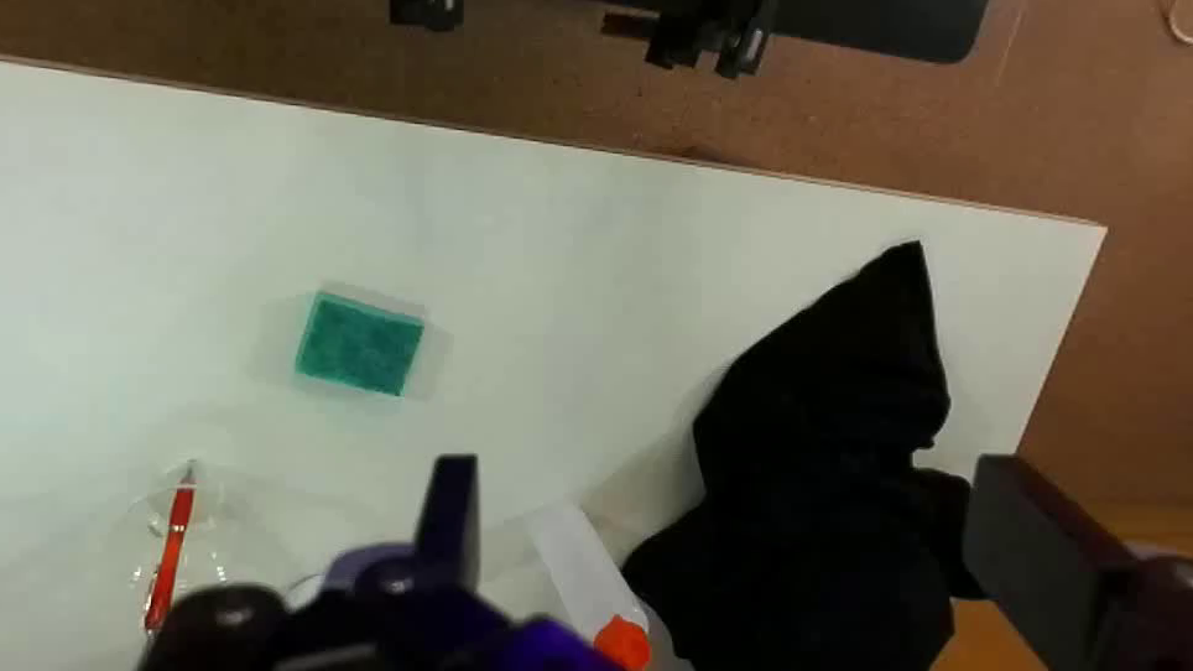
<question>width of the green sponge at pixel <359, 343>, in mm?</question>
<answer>Somewhere near 83mm.</answer>
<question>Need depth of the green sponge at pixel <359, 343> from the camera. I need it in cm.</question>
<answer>67.5cm from the camera.</answer>
